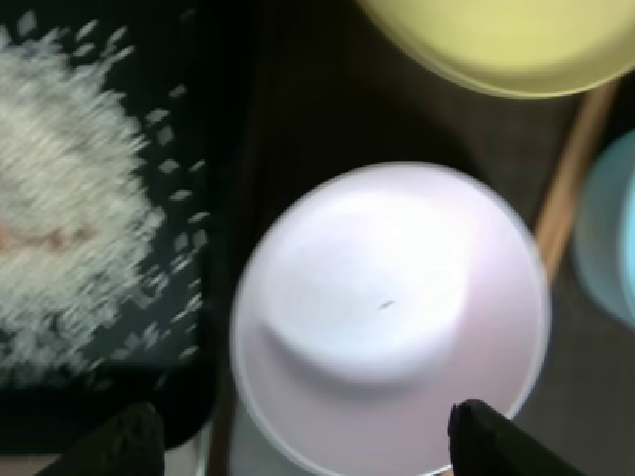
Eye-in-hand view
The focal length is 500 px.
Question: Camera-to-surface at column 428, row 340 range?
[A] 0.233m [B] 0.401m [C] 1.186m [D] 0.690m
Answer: [A] 0.233m

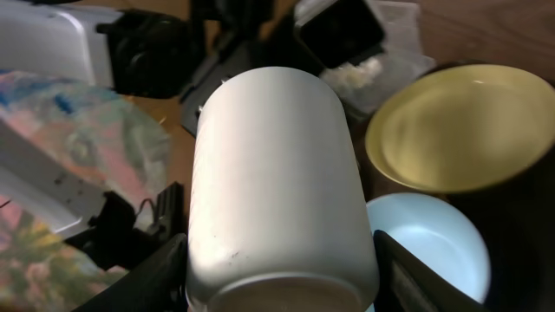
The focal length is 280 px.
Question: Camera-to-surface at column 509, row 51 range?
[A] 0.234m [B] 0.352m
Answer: [B] 0.352m

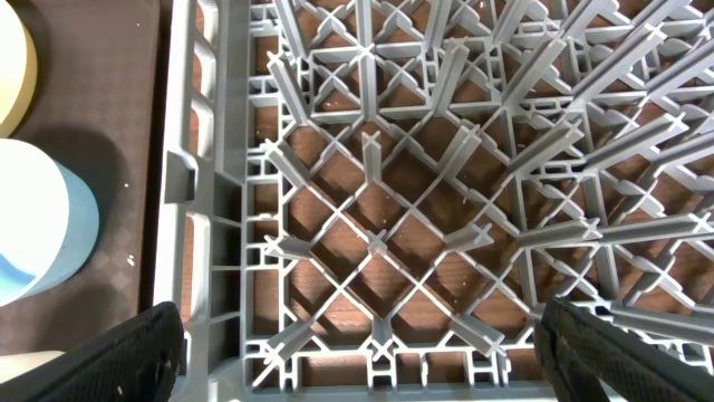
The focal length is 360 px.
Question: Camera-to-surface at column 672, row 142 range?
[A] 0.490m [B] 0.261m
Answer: [B] 0.261m

